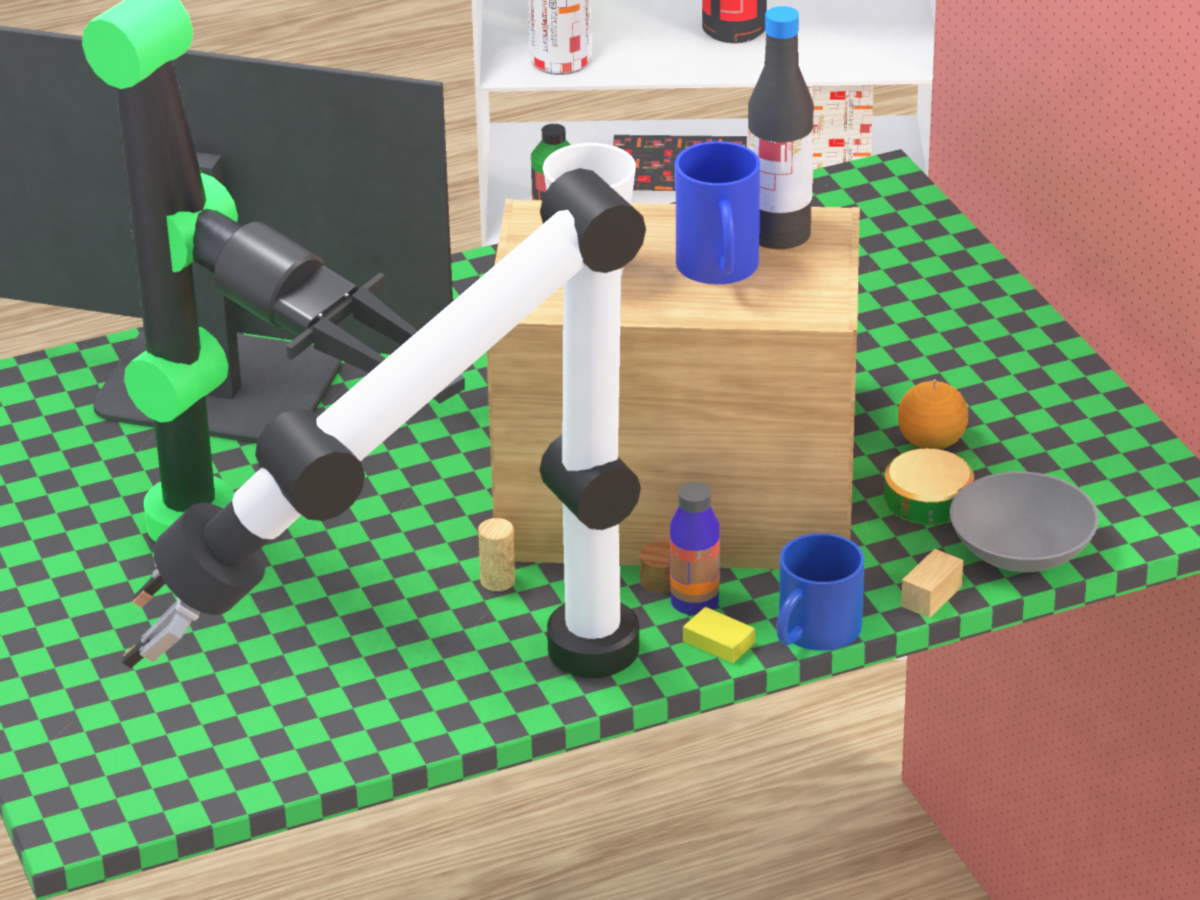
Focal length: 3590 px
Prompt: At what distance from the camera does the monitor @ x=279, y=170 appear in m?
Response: about 3.46 m

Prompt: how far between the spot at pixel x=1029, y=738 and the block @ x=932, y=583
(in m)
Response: about 0.90 m

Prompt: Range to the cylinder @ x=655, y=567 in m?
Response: about 3.34 m

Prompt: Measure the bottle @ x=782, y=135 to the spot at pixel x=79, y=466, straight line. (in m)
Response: about 0.79 m

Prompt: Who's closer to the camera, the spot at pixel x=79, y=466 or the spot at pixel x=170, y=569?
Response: the spot at pixel x=170, y=569

